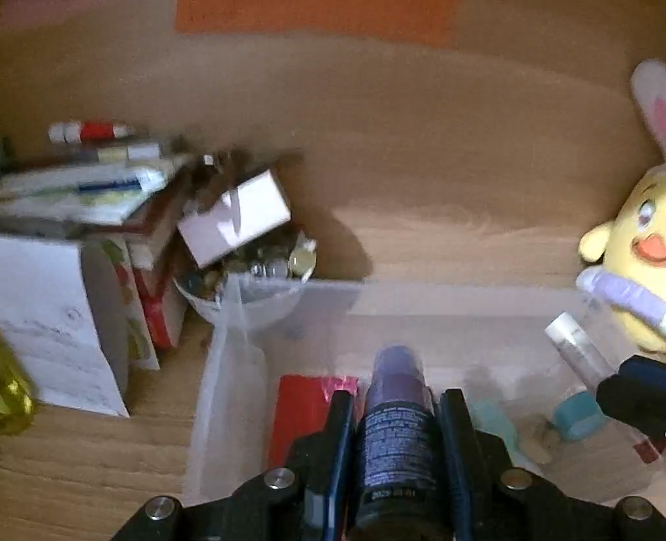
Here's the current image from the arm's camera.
Operator: I want to know how far point <510, 316> is from the camera. Use mm. Leave out the unit.
Robot: 257
Operator: What's the distance to point <339, 226> from the camera position? Use mm. Leave out the unit.
Robot: 349
Operator: Where along the depth axis is point <105, 137>, counting from the camera? Use mm. Leave out the unit.
Robot: 262
Operator: Find the depth of point <654, 147>. Use mm. Leave out the unit.
Robot: 305
Operator: What is the depth value of point <190, 402>? Use mm. Leave out the unit.
Robot: 251
Operator: From where this photo was taken, how far away is point <202, 37>? Use mm. Leave out the unit.
Robot: 249
Operator: What's the distance from my viewpoint to point <157, 80>? Use mm. Leave out the unit.
Robot: 262
